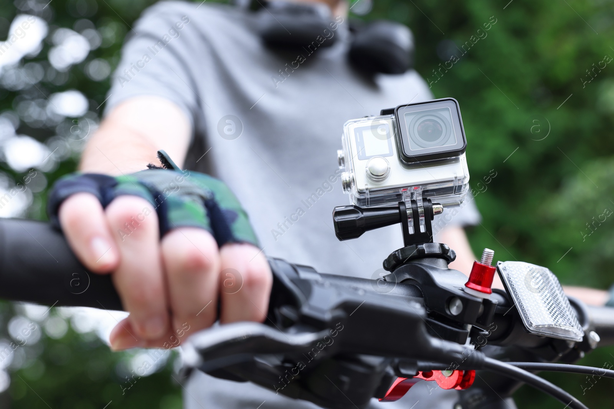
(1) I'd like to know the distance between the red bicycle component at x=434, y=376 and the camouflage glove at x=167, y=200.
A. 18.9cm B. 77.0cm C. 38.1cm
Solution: A
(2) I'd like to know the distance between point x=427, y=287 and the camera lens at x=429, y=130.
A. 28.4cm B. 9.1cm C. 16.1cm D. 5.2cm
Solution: B
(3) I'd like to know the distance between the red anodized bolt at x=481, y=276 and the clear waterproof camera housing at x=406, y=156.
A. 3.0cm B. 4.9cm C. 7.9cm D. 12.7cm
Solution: C
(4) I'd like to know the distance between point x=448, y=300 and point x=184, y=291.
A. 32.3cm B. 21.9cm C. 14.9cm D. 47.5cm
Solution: C
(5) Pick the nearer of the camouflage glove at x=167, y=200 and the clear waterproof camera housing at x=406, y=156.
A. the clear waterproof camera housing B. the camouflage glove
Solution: B
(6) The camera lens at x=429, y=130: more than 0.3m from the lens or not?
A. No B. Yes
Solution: B
